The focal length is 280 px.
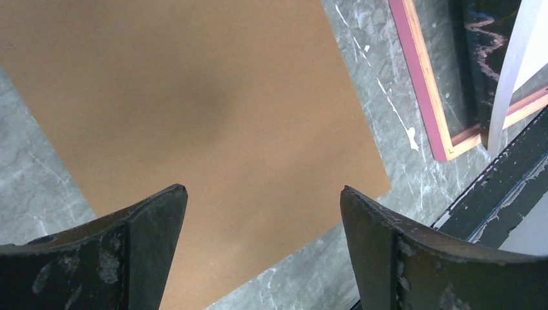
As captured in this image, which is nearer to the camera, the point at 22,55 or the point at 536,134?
the point at 22,55

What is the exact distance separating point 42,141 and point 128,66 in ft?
0.327

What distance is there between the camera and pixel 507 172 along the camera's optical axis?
1.407 feet

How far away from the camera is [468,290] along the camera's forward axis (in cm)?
5.4

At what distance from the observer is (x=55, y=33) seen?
23.8 centimetres

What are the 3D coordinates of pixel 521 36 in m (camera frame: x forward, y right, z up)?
(0.289, 0.260, 0.126)

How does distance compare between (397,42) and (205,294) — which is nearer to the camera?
(205,294)

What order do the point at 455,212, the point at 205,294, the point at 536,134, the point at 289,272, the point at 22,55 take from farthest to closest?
the point at 536,134
the point at 455,212
the point at 289,272
the point at 205,294
the point at 22,55

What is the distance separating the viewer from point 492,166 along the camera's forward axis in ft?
1.377

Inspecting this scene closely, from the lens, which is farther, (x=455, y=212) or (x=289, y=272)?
(x=455, y=212)

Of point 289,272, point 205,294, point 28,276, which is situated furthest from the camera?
point 289,272

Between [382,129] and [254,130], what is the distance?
0.167 metres

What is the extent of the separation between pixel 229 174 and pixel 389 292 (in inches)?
8.82

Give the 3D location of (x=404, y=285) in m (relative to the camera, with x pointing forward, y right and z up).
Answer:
(0.077, 0.037, -0.036)

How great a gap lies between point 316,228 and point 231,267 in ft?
0.347

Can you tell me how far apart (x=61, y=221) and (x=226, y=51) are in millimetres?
223

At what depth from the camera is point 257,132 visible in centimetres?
29.9

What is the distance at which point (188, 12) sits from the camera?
269 mm

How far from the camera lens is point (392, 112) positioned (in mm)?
356

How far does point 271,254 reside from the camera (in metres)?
0.314

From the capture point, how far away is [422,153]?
14.79 inches

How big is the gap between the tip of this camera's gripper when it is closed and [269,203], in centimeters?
16.3

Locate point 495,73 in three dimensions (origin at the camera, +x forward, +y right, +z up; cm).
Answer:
(32.1, 25.9, 9.7)

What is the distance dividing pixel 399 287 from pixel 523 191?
0.509m

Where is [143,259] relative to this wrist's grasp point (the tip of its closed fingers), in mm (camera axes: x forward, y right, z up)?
(-48, -41, -20)

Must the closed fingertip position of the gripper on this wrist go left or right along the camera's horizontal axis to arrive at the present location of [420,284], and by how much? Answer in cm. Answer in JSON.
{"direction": "right", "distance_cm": 4.3}

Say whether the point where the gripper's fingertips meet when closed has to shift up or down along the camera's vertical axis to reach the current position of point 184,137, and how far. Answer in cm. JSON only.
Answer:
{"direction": "up", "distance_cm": 3.6}
